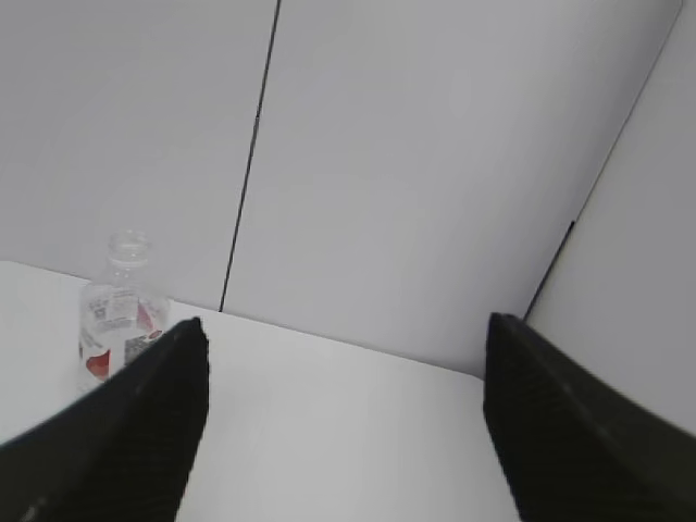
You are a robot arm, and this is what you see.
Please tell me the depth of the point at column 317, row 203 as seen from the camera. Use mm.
618
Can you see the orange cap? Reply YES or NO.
NO
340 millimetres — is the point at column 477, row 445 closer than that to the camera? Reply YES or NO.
NO
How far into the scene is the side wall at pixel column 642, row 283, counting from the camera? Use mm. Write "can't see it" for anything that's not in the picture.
485
